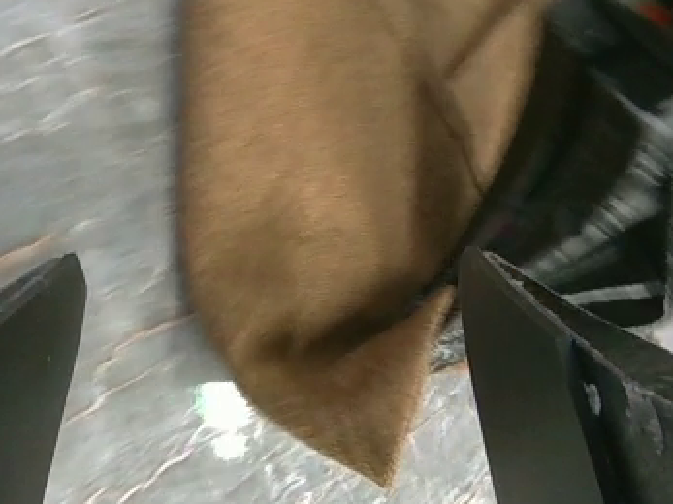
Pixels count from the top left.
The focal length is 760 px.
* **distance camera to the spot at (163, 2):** 19 centimeters.
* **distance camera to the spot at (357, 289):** 23 centimeters.
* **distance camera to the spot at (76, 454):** 18 centimeters.
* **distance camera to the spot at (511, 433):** 12 centimeters.
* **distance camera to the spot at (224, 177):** 20 centimeters.
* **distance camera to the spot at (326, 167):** 22 centimeters.
